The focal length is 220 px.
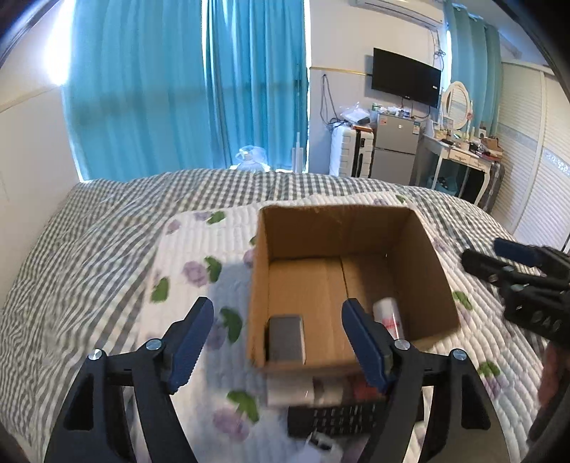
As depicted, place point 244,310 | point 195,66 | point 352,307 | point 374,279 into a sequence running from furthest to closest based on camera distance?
point 195,66 > point 374,279 > point 244,310 > point 352,307

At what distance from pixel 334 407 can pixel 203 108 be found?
210.9 centimetres

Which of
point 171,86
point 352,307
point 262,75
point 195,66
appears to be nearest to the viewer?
point 352,307

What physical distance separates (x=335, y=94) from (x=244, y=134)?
0.966 metres

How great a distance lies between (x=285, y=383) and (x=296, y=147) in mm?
2109

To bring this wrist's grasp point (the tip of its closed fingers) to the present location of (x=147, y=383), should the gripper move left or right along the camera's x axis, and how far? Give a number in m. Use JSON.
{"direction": "left", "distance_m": 0.041}

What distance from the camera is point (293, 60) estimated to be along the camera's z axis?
4.829 feet

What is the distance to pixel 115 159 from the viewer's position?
833mm

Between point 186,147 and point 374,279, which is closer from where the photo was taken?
point 374,279

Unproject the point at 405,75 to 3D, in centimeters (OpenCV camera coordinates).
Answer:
(114.7, -149.9, 125.8)

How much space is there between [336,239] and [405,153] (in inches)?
67.16

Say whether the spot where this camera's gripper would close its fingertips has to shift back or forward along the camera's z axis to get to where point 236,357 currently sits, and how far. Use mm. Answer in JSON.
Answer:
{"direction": "forward", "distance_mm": 106}

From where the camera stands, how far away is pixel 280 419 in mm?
190

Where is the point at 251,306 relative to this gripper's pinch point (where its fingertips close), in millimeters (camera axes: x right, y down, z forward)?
(-21, 19, 52)

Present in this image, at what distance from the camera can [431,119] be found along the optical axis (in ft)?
4.805

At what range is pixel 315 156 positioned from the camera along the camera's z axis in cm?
199.0

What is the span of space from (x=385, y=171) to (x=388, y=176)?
59 mm

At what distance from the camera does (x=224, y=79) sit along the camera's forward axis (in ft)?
5.248

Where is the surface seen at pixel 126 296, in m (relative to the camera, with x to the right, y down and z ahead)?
(-0.178, 0.063, 0.211)

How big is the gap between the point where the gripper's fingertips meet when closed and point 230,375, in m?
0.157

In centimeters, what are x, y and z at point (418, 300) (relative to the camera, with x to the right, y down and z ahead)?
(19.1, 7.7, 24.4)

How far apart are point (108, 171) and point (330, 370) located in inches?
46.72

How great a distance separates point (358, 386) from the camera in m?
0.206

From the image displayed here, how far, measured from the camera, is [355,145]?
1.484m

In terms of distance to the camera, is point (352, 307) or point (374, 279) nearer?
point (352, 307)

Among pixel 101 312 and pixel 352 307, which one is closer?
pixel 352 307

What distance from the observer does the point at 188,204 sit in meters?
0.429
